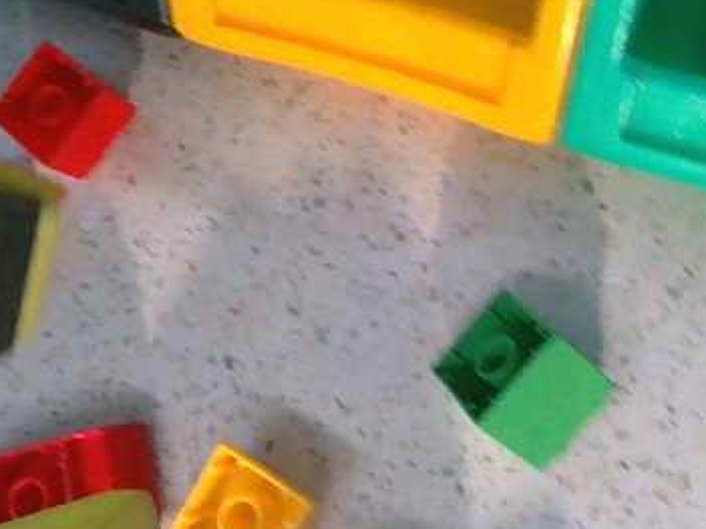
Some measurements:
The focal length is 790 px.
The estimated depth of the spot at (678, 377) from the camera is 8.5 inches.
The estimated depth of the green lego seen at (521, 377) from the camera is 7.7 inches.
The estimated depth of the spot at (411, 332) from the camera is 9.4 inches.
